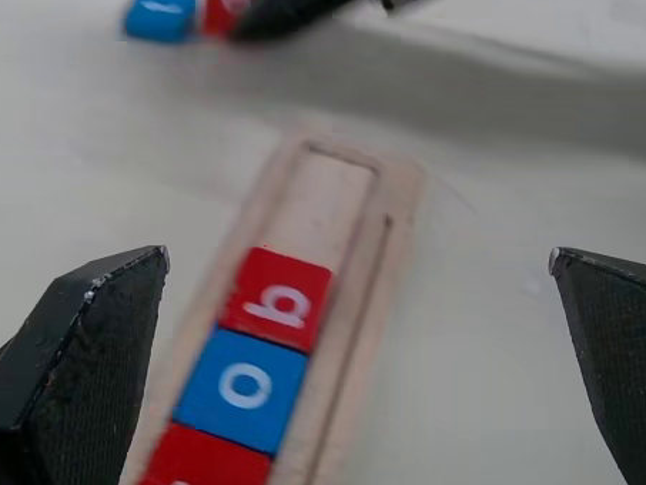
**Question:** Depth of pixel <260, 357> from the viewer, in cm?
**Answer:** 17.0

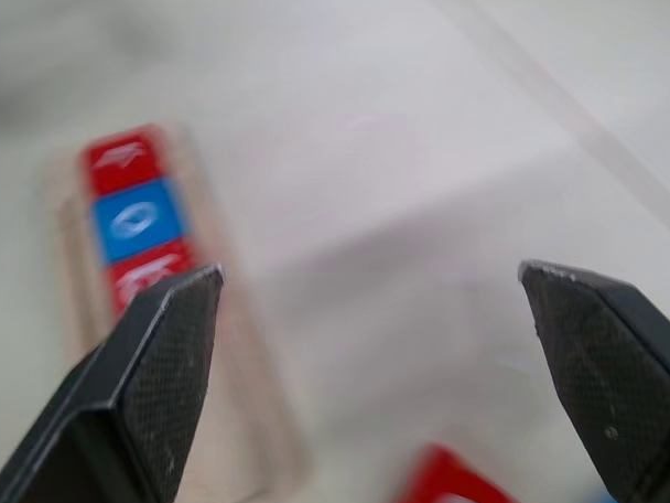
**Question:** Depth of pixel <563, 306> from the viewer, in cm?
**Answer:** 8.4

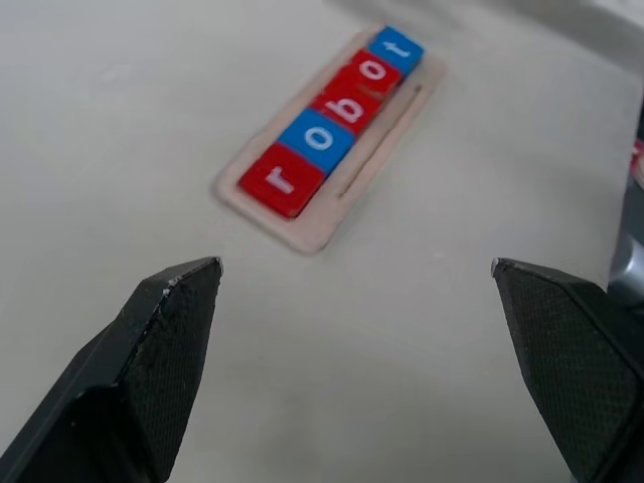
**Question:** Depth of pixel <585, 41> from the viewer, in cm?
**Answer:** 32.5

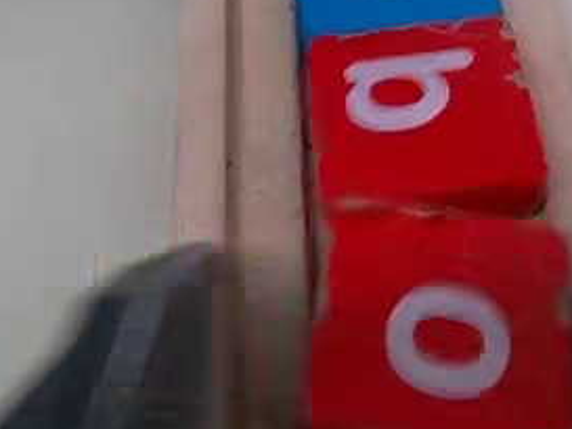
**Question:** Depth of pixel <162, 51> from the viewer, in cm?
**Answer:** 13.7

